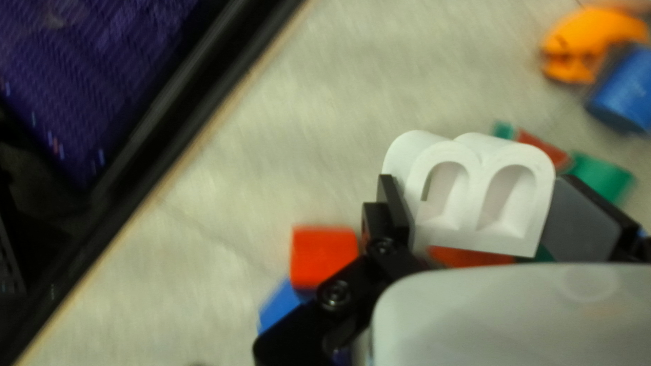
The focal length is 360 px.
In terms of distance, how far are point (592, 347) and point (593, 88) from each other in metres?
0.236

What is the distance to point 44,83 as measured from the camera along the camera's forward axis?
0.212 m

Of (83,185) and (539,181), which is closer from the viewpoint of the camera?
(539,181)

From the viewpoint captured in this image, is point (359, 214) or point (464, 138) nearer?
point (464, 138)

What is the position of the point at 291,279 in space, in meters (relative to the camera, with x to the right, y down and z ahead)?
(-0.021, 0.058, 0.221)

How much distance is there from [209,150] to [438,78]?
0.490 feet

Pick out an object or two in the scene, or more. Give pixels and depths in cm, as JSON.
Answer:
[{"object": "white letter block", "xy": [468, 238], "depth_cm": 15.7}]

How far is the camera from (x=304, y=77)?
0.217m

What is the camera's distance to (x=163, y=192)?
22.9 cm

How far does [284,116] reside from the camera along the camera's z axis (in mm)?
222

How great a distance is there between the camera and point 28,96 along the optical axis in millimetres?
215

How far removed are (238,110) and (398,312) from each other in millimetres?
174

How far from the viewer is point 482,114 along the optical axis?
237mm

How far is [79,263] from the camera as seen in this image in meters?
0.239

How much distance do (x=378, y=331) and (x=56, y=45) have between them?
0.238 meters

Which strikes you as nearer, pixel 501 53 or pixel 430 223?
pixel 430 223

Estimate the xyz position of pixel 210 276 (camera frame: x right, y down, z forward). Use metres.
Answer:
(-0.080, 0.064, 0.251)

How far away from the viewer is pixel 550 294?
0.074 m
